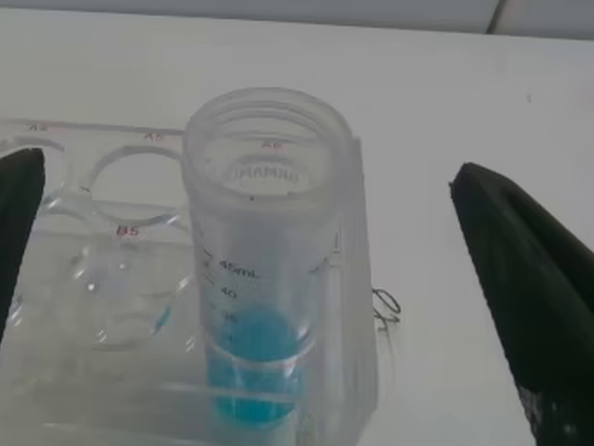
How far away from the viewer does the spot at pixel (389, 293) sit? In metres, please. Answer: 0.230m.
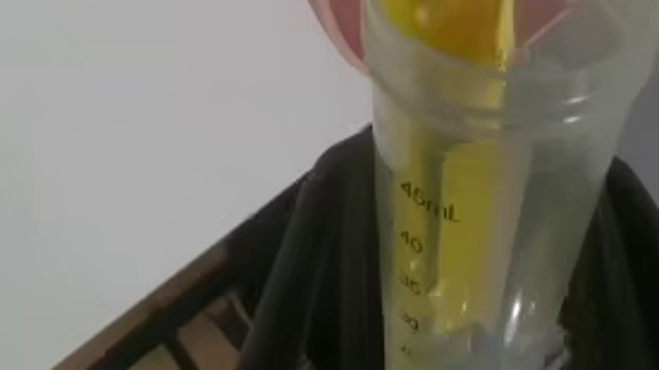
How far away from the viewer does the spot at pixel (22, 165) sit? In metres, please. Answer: 0.284m.
